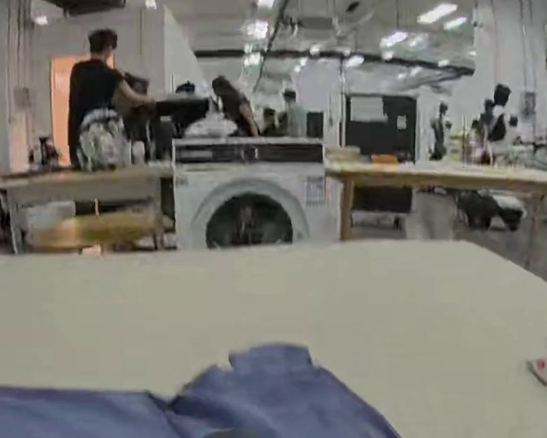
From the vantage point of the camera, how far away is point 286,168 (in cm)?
152.6

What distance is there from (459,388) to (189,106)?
3.949 metres

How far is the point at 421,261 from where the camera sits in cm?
97.4

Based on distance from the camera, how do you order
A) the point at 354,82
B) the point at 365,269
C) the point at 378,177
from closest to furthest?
the point at 365,269 → the point at 378,177 → the point at 354,82

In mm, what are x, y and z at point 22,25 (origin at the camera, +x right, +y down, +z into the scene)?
(-3918, -3255, 5166)

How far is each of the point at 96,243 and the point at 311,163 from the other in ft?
3.179

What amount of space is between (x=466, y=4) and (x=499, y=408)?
8121 millimetres

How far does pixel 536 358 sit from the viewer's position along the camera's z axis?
48.6cm

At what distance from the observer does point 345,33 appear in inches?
328.01

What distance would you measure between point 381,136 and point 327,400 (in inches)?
135.05

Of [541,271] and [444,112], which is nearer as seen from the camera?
[541,271]

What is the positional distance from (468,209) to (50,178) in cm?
393.3

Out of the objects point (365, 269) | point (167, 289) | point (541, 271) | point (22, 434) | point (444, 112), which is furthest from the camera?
point (444, 112)

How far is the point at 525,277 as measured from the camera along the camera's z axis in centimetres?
85.2

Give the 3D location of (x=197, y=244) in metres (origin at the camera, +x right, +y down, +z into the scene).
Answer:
(-0.302, 0.099, 1.563)

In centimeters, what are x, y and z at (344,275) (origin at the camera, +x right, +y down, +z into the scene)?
(15.6, 12.1, 86.5)

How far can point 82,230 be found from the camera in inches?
73.96

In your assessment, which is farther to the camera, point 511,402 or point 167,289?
point 167,289

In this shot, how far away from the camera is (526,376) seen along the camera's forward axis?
0.461 meters

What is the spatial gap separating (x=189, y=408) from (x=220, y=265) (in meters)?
0.549

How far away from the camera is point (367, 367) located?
511mm

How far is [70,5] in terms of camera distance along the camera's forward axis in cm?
512.3

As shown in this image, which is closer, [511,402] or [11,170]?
[511,402]
